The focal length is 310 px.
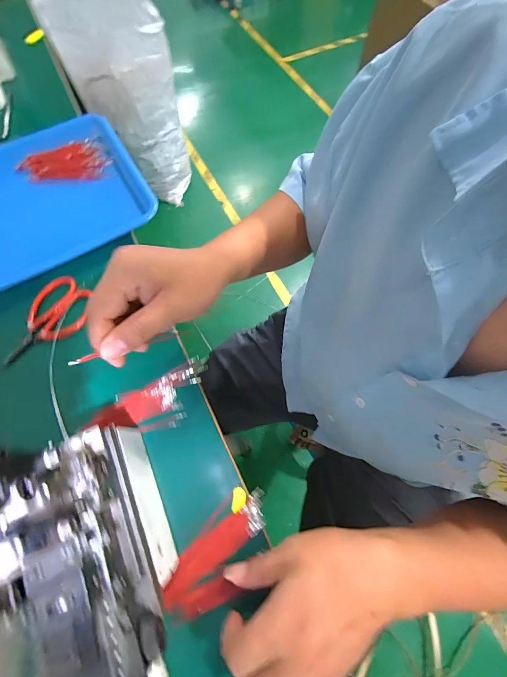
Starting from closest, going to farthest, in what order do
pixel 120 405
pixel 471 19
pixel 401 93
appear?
1. pixel 471 19
2. pixel 401 93
3. pixel 120 405

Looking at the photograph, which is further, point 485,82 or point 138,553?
point 138,553

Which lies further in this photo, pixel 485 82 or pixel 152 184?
pixel 152 184

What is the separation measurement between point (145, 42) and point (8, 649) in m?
1.22

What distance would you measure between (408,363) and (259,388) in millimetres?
326

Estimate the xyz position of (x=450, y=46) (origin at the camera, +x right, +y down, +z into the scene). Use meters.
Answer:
(0.121, -0.180, 0.160)

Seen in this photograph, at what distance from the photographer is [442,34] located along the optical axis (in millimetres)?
164

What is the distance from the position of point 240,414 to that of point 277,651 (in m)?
0.36

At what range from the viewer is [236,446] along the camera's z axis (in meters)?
0.83

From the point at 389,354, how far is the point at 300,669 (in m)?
0.23

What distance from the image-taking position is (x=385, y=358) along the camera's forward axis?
0.29m

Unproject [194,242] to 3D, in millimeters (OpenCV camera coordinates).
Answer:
(-264, -448, 1378)

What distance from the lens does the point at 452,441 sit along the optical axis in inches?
10.77

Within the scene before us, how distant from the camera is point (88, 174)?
0.46 metres

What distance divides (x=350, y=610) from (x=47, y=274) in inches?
18.12

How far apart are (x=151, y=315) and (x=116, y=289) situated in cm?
3.0

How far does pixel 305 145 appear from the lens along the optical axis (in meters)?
1.52

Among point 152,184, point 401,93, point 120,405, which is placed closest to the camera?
point 401,93

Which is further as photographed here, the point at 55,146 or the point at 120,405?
the point at 55,146

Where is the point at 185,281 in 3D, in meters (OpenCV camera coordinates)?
(-0.053, -0.047, 0.244)

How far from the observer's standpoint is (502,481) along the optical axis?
23.9 cm

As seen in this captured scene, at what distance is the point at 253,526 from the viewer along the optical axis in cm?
31.7

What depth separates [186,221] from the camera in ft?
4.43
